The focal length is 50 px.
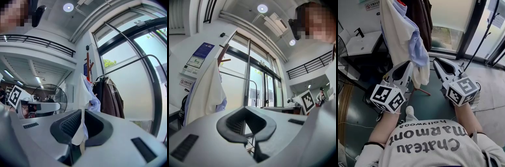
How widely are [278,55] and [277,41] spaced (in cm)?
128.4

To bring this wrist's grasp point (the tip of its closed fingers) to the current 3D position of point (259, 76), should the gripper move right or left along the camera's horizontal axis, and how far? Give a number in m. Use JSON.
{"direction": "right", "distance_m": 0.273}

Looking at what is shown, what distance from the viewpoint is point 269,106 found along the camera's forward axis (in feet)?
6.131

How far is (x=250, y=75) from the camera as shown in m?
1.615

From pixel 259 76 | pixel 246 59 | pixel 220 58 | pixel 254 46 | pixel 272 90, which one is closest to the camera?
pixel 220 58

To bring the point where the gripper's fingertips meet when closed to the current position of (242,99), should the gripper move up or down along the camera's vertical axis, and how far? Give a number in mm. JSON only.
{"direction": "down", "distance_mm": 370}

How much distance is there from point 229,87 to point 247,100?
0.583 metres

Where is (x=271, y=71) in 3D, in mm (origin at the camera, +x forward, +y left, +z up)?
(2524, -1012, 650)

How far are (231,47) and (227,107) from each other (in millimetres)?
1819

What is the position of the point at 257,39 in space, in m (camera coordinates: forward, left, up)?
(2.442, -0.438, 2.710)

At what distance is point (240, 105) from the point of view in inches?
45.86

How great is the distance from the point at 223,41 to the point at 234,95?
57.55 inches

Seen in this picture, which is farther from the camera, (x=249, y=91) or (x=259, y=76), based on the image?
(x=259, y=76)

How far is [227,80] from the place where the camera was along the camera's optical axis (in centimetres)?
111.8

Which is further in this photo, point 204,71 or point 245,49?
point 245,49

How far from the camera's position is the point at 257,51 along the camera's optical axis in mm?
2674

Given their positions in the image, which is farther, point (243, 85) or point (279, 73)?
point (279, 73)

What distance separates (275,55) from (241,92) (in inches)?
158.67

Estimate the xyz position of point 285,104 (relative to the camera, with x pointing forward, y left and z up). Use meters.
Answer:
(2.545, -1.911, -1.195)

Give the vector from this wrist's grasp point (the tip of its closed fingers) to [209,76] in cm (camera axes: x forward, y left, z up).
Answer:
(8.2, 20.6, 8.6)

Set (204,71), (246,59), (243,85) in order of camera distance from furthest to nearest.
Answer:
(246,59) → (243,85) → (204,71)

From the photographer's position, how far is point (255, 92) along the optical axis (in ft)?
5.134

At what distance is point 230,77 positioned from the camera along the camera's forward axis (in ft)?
3.887

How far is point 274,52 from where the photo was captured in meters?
3.435

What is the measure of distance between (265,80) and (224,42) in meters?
1.953

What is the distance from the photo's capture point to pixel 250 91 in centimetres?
144.0

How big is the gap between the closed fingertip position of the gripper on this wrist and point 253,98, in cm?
142.4
